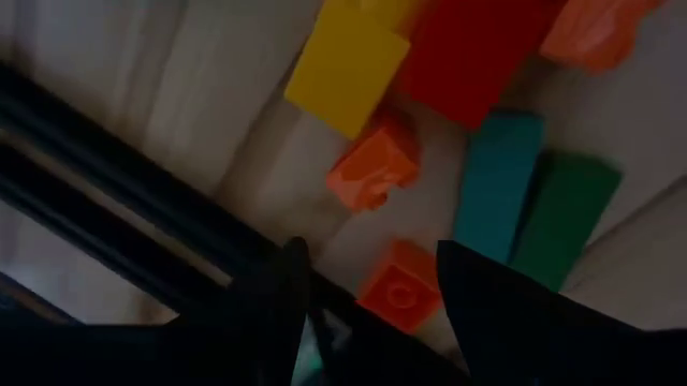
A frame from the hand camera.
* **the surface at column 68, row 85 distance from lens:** 0.186 metres
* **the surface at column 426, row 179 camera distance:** 0.160 metres
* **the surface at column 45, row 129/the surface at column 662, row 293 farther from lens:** the surface at column 45, row 129
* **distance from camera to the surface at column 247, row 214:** 0.195 metres
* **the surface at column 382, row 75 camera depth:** 0.117 metres
